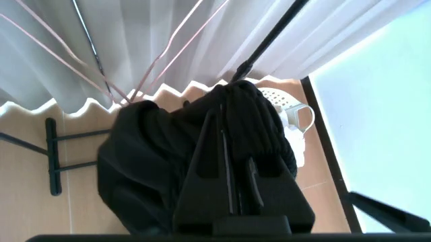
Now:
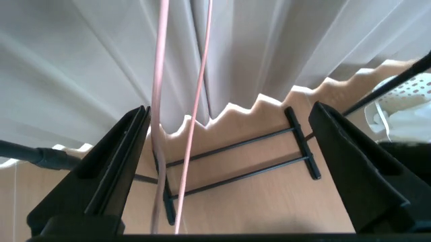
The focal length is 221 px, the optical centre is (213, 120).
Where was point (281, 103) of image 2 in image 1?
[181, 95]
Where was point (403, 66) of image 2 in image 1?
[279, 83]
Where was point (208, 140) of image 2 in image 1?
[109, 122]
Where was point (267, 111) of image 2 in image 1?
[169, 101]
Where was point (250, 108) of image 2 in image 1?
[152, 95]
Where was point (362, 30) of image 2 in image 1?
[235, 46]
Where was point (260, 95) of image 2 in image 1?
[163, 84]
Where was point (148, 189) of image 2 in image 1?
[33, 160]
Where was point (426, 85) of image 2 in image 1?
[281, 99]
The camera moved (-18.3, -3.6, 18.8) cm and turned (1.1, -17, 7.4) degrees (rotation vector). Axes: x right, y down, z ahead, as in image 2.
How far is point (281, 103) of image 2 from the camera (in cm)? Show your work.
In image 1: (181, 95)
Lens distortion: small
Without the rotation = (181, 95) rotated by (-1.1, 17, -7.4) degrees = (244, 99)
Shift in x = 244 − 281 = -37 px
Pixels from centre = 244 − 213 = 31 px
Depth = (focal length × move right − pixels from centre × move ahead) / shift = (221 × (-18.3) − 31 × 18.8) / (-37) = (-4044.3 − 582.8) / (-37) = -4627.1 / (-37) = 125.1 cm
